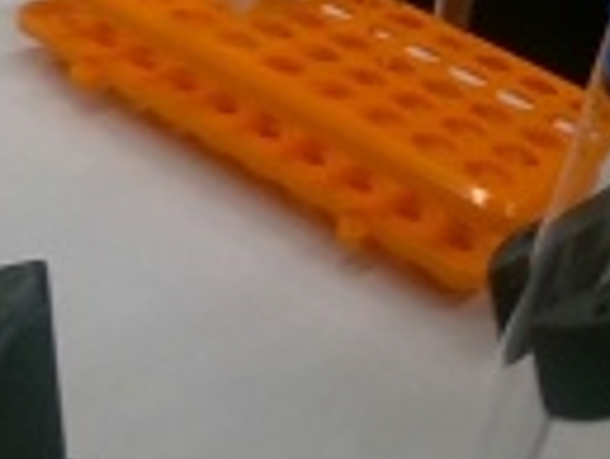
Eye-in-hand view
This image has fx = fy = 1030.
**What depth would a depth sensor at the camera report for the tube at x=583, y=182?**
About 16.3 centimeters from the camera.

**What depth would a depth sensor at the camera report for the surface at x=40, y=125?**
The depth is 41.2 centimeters.

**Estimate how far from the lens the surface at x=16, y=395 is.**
8.8 centimeters.

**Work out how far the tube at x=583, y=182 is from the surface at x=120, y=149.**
I'd say 27.3 centimeters.

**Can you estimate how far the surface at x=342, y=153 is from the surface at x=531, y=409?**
Just about 20.1 centimeters.

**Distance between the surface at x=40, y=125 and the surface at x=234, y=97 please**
I'd say 7.7 centimeters.

